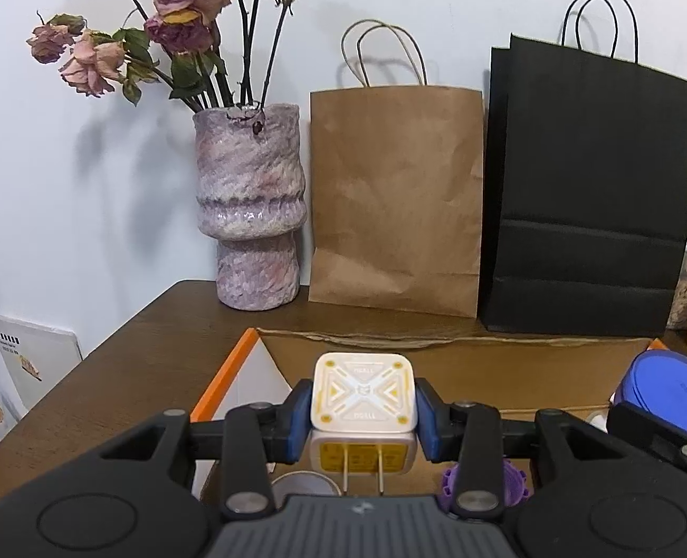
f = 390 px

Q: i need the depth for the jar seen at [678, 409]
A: 10.9 cm.
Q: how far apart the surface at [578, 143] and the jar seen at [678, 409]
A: 32.8 cm.
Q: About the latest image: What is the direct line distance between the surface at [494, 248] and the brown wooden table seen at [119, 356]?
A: 42.9 cm.
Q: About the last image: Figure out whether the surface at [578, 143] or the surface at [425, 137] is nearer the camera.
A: The surface at [578, 143].
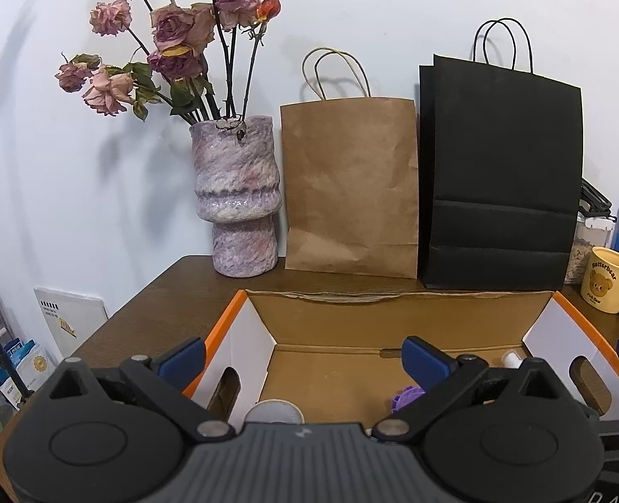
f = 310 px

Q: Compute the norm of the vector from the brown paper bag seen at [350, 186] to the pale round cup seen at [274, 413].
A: 33.4 cm.
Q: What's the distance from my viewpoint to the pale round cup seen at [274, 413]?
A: 20.6 cm.
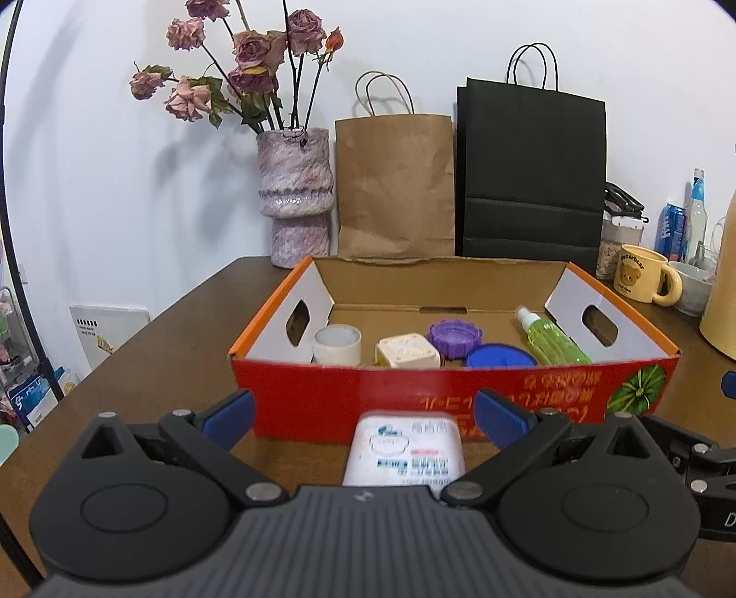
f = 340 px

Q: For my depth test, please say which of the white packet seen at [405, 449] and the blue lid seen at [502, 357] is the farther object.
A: The blue lid.
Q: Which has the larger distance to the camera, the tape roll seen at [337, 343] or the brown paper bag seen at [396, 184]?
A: The brown paper bag.
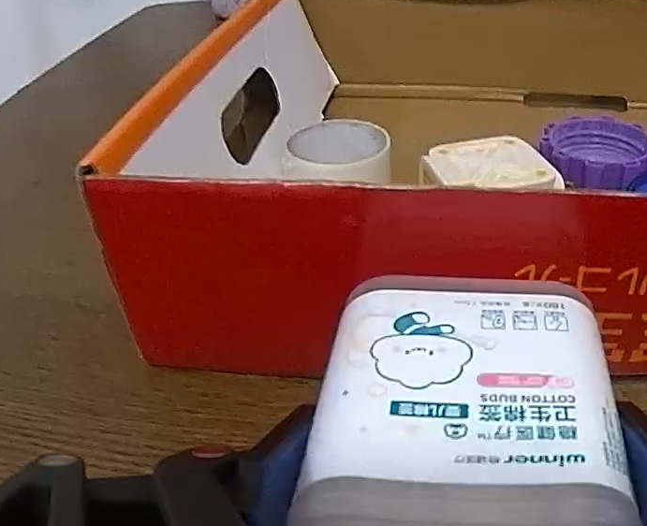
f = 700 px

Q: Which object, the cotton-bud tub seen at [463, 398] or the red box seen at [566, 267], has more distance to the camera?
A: The red box.
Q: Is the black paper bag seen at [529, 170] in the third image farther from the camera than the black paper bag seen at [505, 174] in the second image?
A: Yes.
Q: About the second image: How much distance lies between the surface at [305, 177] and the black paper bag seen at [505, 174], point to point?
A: 30.0 cm.
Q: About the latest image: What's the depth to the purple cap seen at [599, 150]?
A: 28.0 cm.
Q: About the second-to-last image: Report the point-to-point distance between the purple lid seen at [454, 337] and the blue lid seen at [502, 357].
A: 5.0 cm.
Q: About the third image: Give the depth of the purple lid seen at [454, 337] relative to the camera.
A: 32.2 cm.
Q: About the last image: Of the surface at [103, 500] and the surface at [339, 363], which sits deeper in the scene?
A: The surface at [339, 363].
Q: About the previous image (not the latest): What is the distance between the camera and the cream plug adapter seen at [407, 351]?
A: 27.9 cm.
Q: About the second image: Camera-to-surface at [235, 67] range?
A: 46.0 cm.
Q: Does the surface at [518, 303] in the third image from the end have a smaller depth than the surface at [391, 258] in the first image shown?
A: Yes.
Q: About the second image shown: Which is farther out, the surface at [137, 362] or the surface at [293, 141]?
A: The surface at [293, 141].
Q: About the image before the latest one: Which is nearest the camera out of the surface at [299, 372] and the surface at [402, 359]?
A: The surface at [299, 372].
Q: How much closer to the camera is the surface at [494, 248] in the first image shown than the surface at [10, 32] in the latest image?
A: 34.4 cm.
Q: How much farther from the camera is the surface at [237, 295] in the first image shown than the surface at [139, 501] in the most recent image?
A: 37.6 cm.
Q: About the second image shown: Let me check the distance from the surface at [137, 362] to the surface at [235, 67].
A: 52.5 cm.
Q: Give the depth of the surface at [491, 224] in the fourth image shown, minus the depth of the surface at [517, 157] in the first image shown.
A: -19.8 cm.
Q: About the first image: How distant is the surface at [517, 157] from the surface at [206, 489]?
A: 39.2 cm.
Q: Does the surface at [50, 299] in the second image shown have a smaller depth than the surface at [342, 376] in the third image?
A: No.
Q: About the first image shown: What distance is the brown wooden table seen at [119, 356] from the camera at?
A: 37.7 cm.
